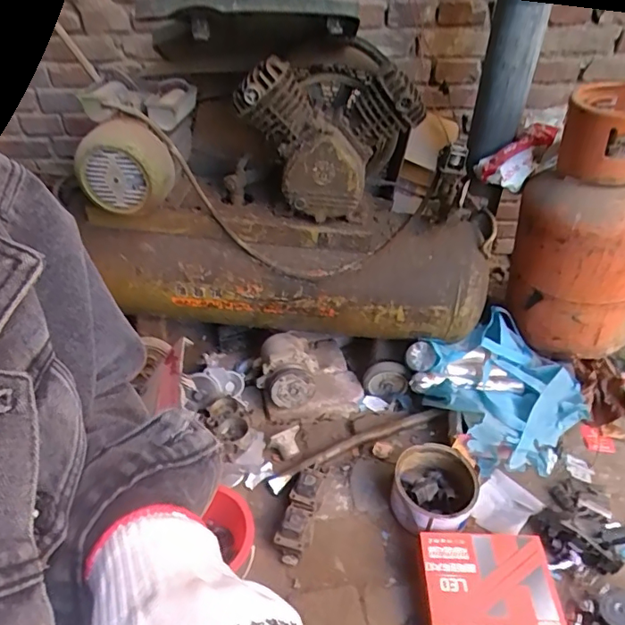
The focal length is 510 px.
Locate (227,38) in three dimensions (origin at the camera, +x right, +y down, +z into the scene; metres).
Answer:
(-0.143, -0.458, 0.857)

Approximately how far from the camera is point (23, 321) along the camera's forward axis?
0.24 meters

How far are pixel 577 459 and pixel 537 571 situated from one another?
32.2cm

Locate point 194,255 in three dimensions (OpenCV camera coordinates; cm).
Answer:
(-23.7, -11.3, 102.5)

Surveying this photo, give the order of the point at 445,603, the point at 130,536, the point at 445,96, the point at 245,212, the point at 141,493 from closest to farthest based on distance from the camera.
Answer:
the point at 130,536, the point at 141,493, the point at 445,603, the point at 245,212, the point at 445,96

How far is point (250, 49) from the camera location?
83.0 cm

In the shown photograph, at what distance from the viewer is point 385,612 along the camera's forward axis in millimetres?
846

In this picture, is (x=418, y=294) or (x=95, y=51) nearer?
(x=418, y=294)

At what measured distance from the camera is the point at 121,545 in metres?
0.23

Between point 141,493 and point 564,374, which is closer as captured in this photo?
point 141,493

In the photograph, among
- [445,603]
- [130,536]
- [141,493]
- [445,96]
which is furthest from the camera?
[445,96]

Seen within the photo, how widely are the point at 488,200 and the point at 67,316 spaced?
37.04 inches

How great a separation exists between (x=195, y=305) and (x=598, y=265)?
0.85 metres

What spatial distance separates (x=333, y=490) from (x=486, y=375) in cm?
44.8

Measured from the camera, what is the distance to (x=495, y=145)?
4.013 ft

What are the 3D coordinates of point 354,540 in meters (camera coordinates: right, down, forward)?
(0.076, 0.419, 0.941)

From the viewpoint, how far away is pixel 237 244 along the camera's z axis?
101.5 centimetres

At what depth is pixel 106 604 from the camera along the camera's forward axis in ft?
0.68

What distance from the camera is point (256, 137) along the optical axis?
1096 millimetres

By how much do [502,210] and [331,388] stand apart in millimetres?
736

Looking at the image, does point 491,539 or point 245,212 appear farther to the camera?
point 245,212

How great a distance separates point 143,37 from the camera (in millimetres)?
1168

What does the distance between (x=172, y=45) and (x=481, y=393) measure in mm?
945
